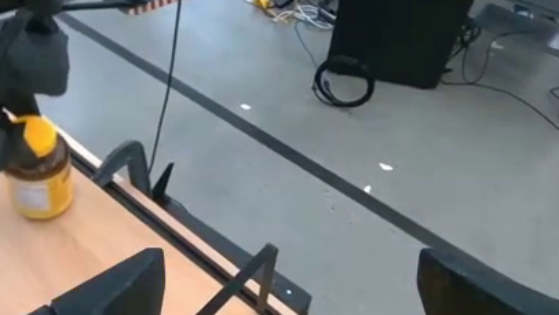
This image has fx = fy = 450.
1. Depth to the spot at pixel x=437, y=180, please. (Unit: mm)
1993 mm
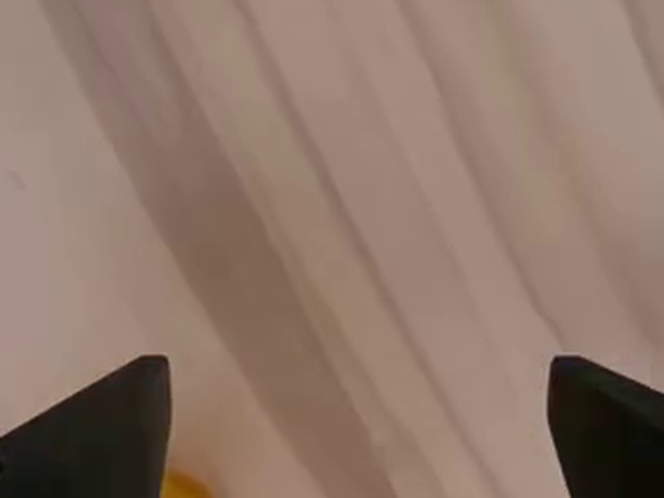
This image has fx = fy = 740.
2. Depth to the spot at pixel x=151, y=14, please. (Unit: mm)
207 mm
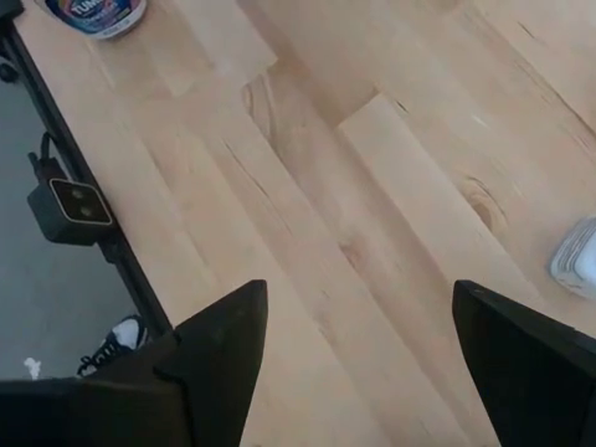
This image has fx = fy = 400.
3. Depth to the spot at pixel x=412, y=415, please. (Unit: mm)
268 mm
